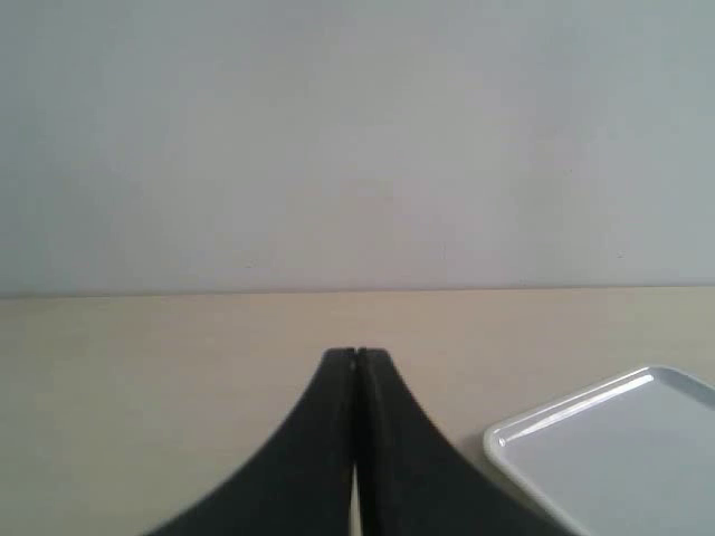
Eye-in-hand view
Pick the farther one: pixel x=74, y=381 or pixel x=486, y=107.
pixel x=486, y=107
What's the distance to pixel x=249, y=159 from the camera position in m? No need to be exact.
around 0.65 metres
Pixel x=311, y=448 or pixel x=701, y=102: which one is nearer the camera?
pixel x=311, y=448
